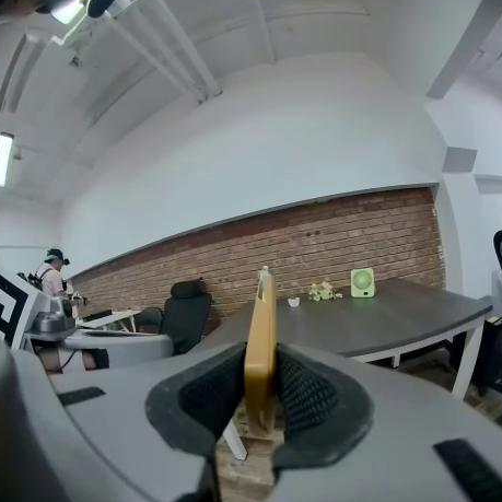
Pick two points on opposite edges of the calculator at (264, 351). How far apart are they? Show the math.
Real span ≈ 1.7 cm
Edges: (246, 351), (275, 351)
Apparent span = 275 − 246 = 29 px
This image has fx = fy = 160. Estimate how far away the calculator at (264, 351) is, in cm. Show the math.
Depth = focal length × real span ÷ apparent span = 160 × 1.7 ÷ 29 = 9.4 cm
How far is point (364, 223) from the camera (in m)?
1.125
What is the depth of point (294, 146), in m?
1.067
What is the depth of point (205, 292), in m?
1.295
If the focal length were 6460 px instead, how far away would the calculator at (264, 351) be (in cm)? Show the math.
Depth = focal length × real span ÷ apparent span = 6460 × 1.7 ÷ 29 = 378.7 cm
